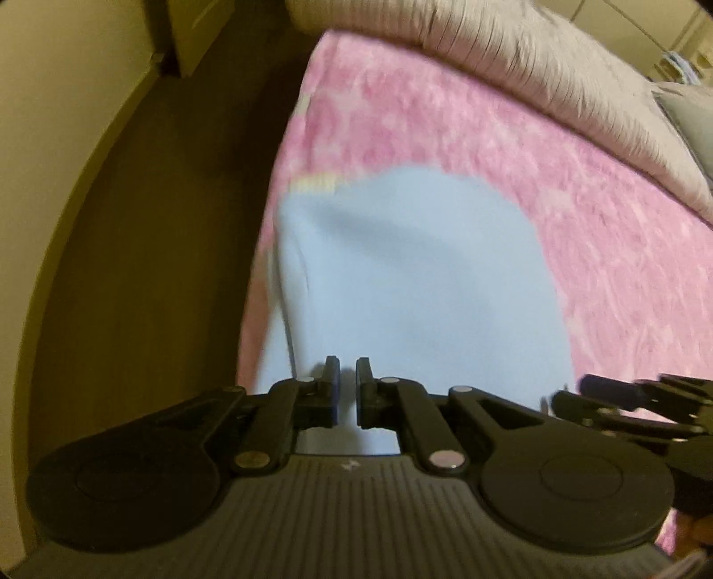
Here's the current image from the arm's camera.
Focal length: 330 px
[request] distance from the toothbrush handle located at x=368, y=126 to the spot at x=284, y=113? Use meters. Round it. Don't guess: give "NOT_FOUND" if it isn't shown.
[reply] NOT_FOUND
[request] Depth comparison between the spot at x=284, y=18 and the spot at x=497, y=161: which is farther?
[reply] spot at x=284, y=18
[request] Where in the image do you see a light blue garment, and how far from the camera (in meters)? Don't guess: give "NOT_FOUND" if it isn't shown.
[reply] x=410, y=276, 0.21 metres
[request] What's farther from the viewpoint: the dark wooden floor located at x=169, y=250 or the spot at x=359, y=44? Don't guess: give "NOT_FOUND" if it isn't shown.
[reply] dark wooden floor located at x=169, y=250
[request] Point to a pink floral blanket, then give the depth in meters. Don't guess: give "NOT_FOUND" if it isn't shown.
[reply] x=579, y=232, 0.40 metres
